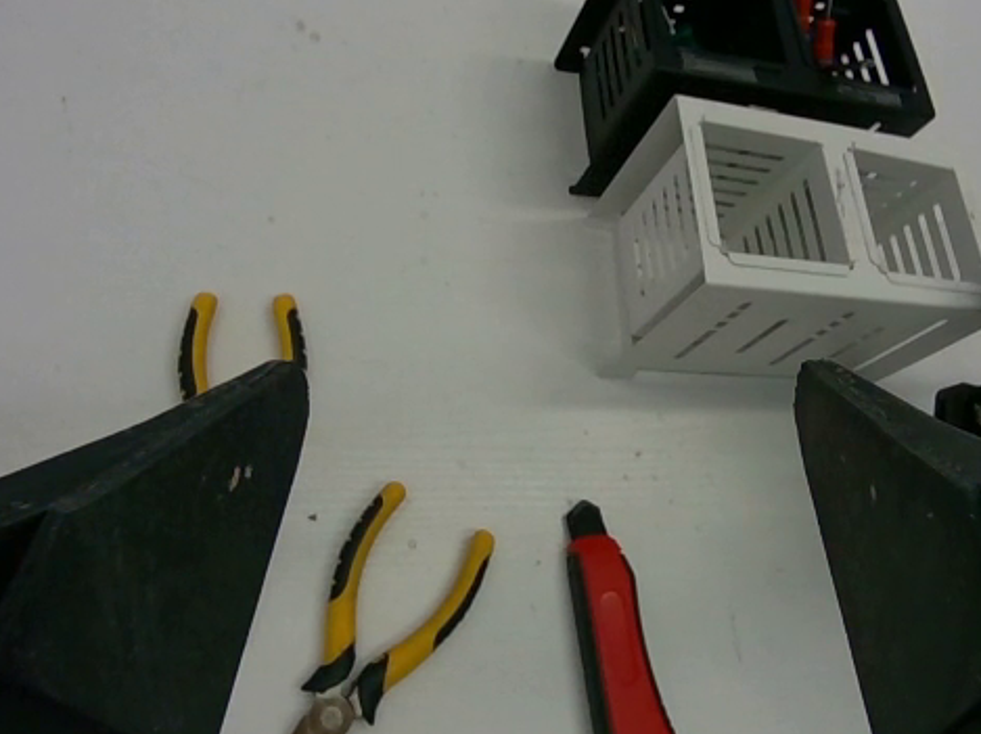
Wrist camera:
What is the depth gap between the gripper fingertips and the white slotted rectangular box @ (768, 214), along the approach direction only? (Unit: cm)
Close to 22.7 cm.
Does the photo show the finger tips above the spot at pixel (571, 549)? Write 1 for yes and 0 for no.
1.
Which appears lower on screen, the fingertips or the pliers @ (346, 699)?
In the picture, the pliers @ (346, 699) appears lower than the fingertips.
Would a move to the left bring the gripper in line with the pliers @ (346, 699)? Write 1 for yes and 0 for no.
1
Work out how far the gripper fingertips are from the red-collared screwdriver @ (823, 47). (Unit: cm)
Something like 39.0 cm.
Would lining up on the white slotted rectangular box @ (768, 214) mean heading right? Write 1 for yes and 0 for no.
1
